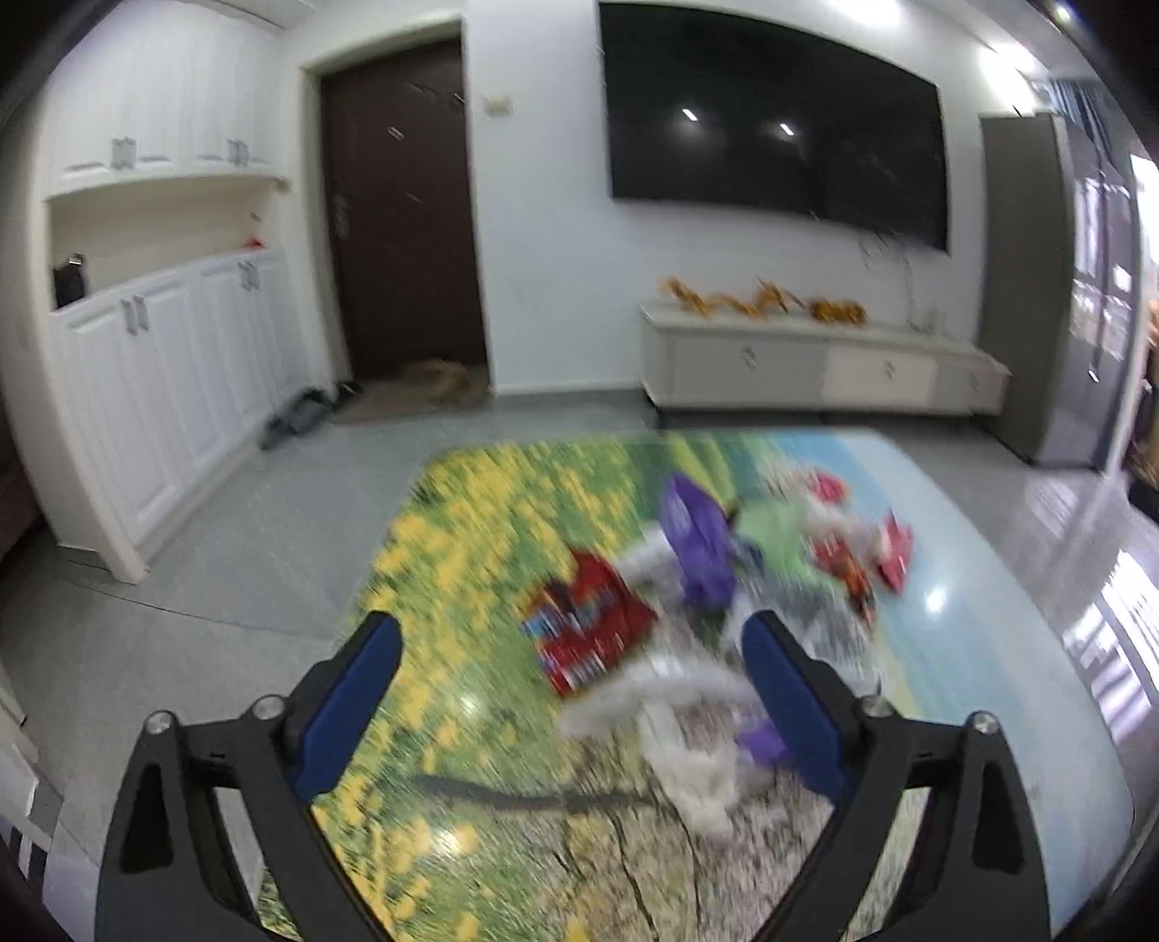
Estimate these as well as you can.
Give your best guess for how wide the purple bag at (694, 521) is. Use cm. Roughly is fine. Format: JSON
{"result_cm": 4}
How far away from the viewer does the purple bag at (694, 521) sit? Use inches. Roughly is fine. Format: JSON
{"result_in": 10}
